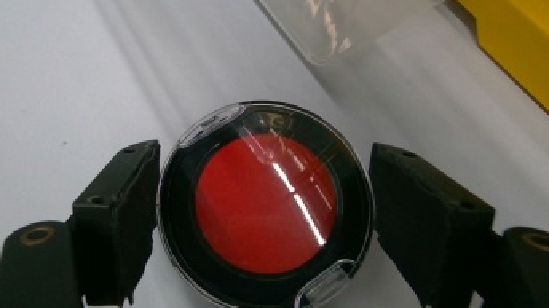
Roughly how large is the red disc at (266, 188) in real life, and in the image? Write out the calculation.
True size ≈ 3.3 cm
Edge pixels: (266, 134), (266, 273)
Apparent size = 273 - 134 = 139 px
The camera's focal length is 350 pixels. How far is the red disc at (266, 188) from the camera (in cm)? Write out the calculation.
Depth = focal length · true size / apparent size = 350 · 3.3 / 139 = 8.3 cm
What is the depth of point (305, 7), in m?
0.157
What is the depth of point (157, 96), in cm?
14.4
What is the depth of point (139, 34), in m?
0.156
